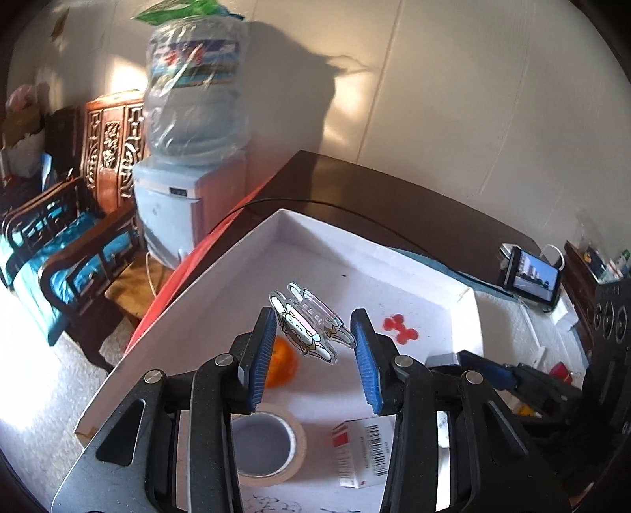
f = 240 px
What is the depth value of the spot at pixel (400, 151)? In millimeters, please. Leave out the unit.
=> 589
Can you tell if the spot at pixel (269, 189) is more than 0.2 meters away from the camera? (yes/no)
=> yes
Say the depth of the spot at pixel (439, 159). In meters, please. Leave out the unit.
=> 0.570
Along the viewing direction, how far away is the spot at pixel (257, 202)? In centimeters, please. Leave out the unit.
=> 35.9
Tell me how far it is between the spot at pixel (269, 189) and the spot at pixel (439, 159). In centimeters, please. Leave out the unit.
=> 48.6
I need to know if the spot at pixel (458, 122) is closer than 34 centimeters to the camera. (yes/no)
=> no
